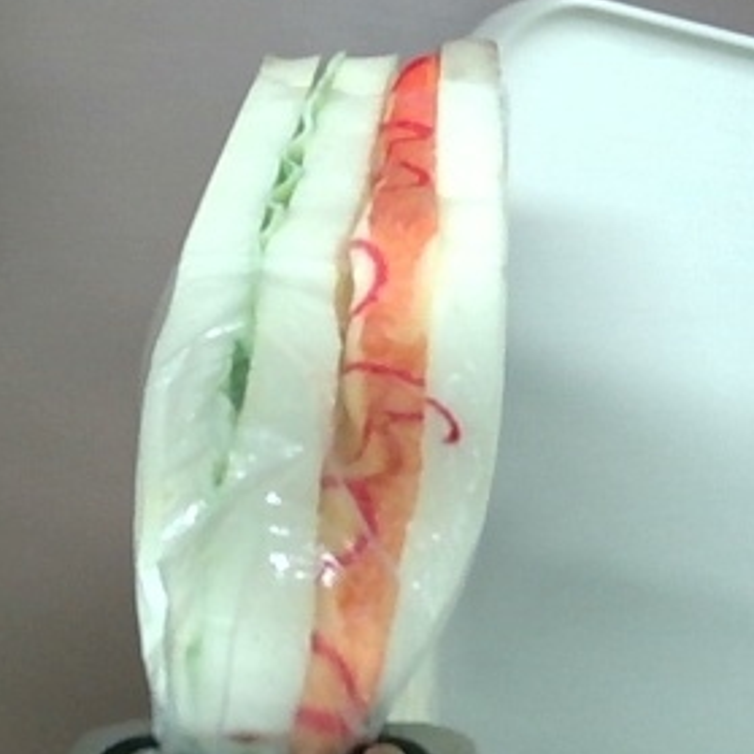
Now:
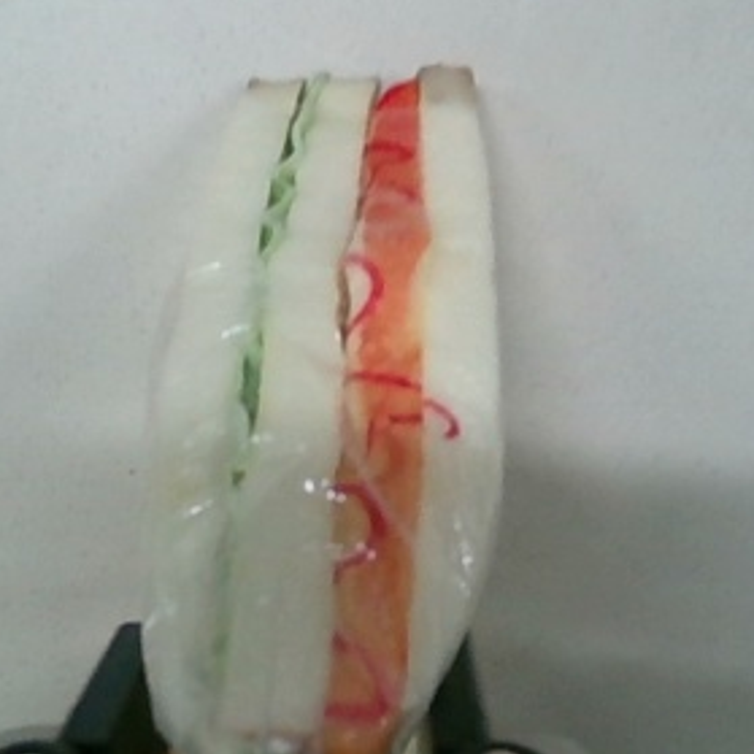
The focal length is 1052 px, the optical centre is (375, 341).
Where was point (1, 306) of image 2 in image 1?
[620, 404]
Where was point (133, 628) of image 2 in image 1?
on the gripper
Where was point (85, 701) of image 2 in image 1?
on the gripper
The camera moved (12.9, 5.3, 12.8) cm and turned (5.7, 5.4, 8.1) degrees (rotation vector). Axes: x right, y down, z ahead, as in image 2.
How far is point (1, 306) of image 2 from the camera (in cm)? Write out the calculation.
In image 1: (620, 404)
Lens distortion: small
Corrected for the turn = (620, 404) rotated by (-5.7, -5.4, -8.1) degrees = (533, 480)
Parallax in x = 533 - 1 = 532 px
Pixels from centre = 533 - 375 = 158 px
Depth = (focal length * move right - pixels from centre * move ahead) / parallax = (1052 * 12.9 - 158 * 12.8) / 532 = (13570.8 - 2022.4) / 532 = 11548.4 / 532 = 21.7 cm
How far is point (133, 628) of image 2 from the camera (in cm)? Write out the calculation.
In image 1: it moves with the camera, so can't triangulate
Depth by eye ~ 15.4 cm
